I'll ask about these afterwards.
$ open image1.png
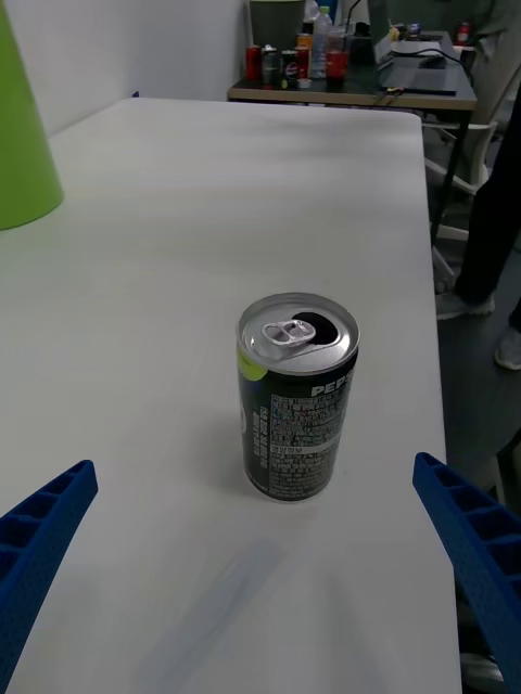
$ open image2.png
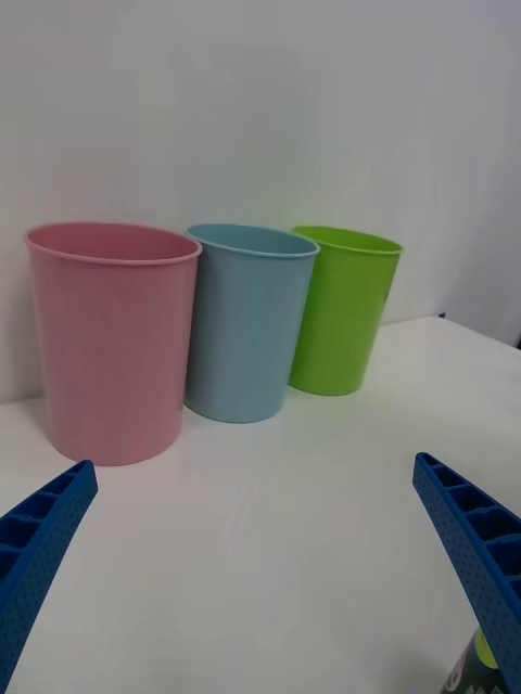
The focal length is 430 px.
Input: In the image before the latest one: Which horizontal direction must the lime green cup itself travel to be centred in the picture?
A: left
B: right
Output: B
